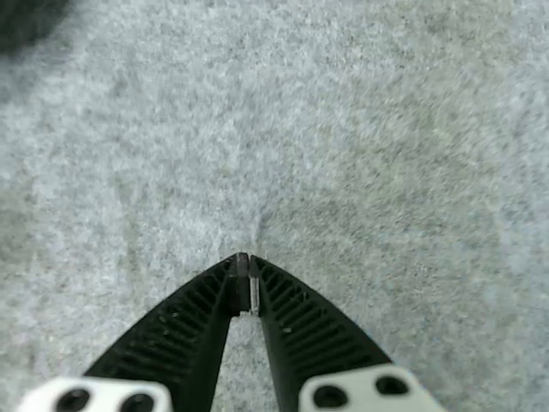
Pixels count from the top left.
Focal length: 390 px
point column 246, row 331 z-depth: 0.141 m.
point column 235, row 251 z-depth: 0.140 m.
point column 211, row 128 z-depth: 0.138 m.
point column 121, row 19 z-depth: 0.134 m.
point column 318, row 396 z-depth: 0.073 m.
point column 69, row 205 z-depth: 0.134 m.
